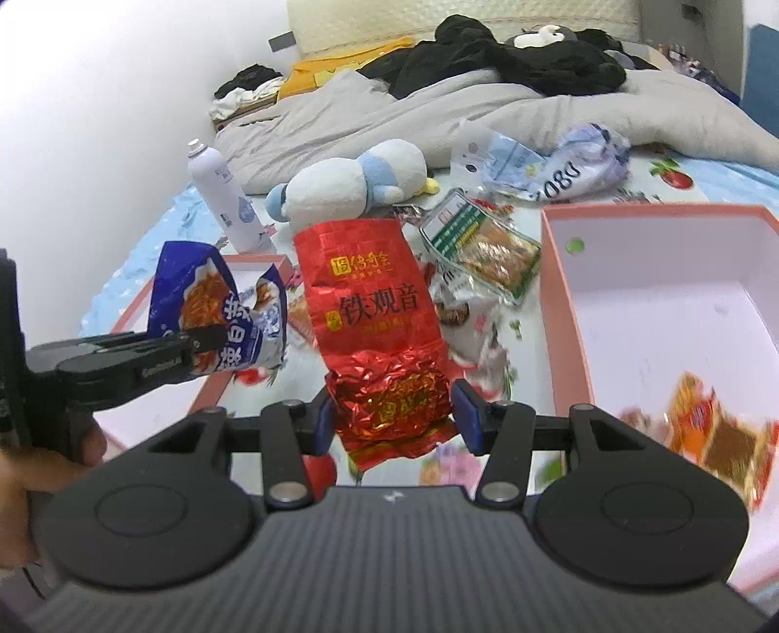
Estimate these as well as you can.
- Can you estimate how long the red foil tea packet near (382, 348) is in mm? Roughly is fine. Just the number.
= 86
